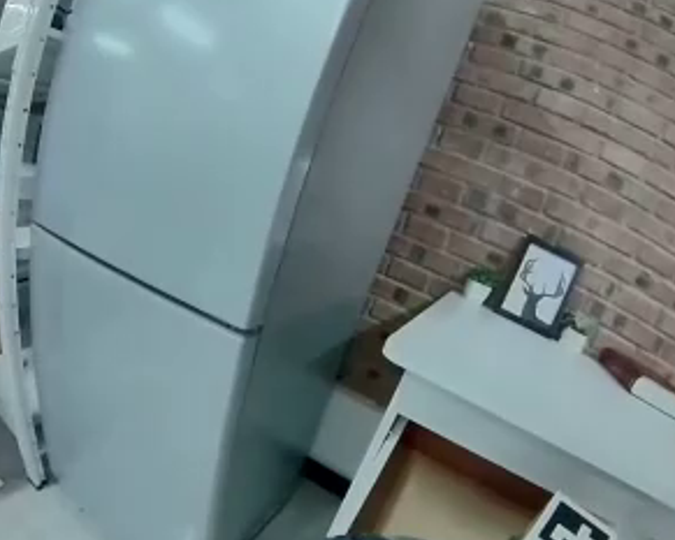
Looking at this photo, what's the depth of the tall grey fridge located at (x=242, y=177) (centimeters)? Digits only.
36.3

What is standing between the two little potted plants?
A black-framed deer picture

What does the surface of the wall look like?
It is covered in brownish-red bricks with scattered darker patches and lighter mortar lines.

Find the depth of pixel (x=446, y=246). Measure in centimeters. Digits only.
87.7

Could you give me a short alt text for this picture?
A tilted view of a silvery two-door fridge beside a white table with an open drawer, against a brick wall.

